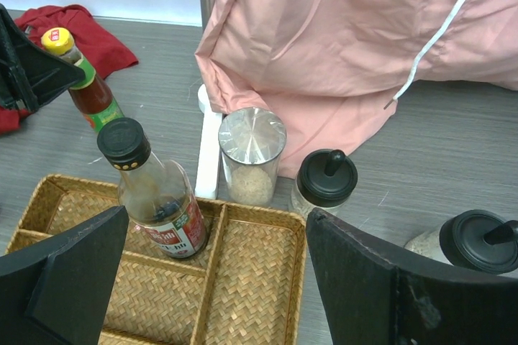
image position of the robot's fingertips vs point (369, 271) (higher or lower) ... higher
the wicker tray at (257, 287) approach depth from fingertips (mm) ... 60
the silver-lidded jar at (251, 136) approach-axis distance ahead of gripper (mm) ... 147
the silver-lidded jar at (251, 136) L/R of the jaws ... right
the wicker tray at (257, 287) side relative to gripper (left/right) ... right
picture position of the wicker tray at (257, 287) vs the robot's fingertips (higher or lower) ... lower
